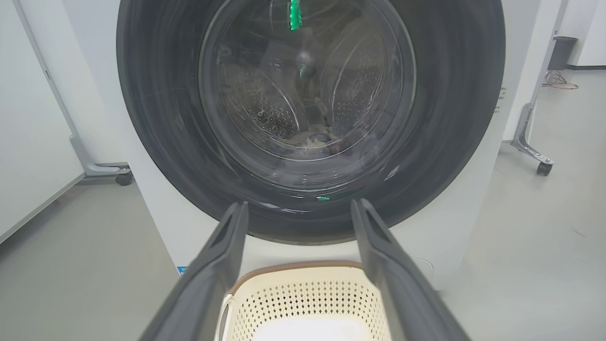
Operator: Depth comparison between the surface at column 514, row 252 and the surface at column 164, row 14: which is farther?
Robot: the surface at column 514, row 252
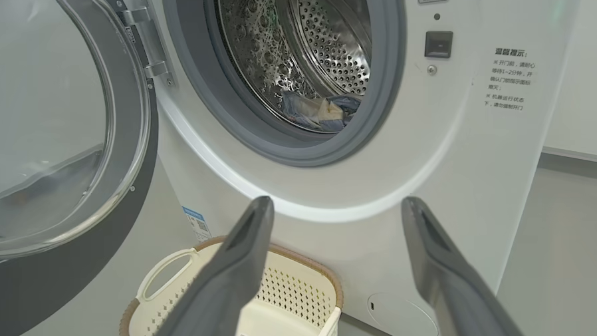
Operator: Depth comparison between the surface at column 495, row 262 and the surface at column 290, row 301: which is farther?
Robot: the surface at column 290, row 301
